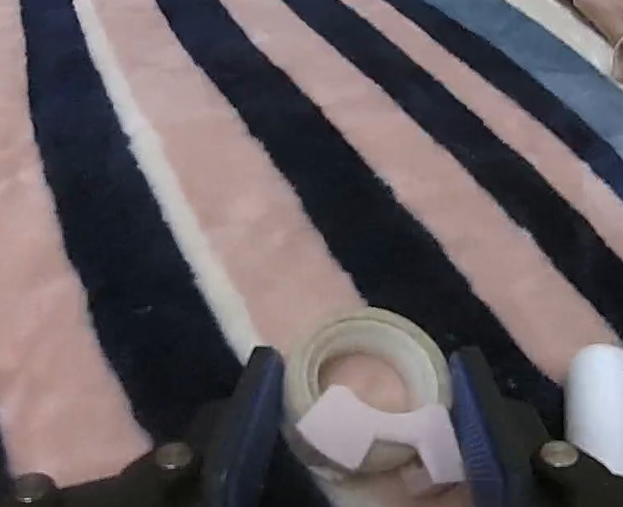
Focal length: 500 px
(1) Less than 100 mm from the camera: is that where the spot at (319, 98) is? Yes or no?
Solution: No.
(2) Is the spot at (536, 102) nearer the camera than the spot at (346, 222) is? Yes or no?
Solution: No.
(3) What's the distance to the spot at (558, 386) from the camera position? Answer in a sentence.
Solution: The scene depth at the spot at (558, 386) is 130 mm.
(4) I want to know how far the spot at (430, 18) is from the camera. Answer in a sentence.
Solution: From where the picture was taken, the spot at (430, 18) is about 257 mm away.
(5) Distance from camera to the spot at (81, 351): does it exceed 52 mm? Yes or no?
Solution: Yes.
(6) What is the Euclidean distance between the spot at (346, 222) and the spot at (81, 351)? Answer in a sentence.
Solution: The direct distance between the spot at (346, 222) and the spot at (81, 351) works out to 87 mm.
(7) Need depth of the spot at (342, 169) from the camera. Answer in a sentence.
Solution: Measured from the camera, the spot at (342, 169) is 169 mm away.
